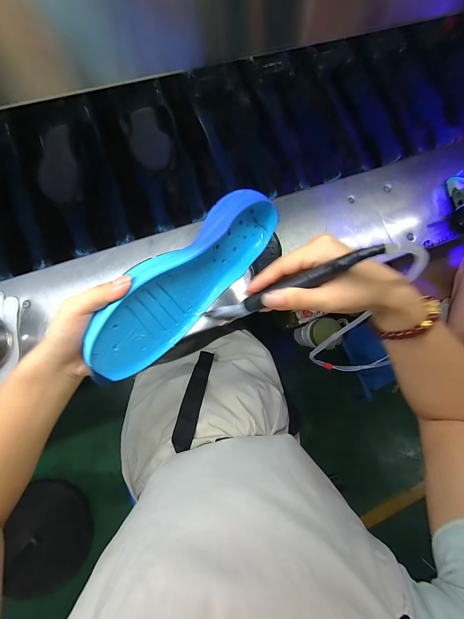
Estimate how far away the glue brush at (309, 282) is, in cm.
21.7
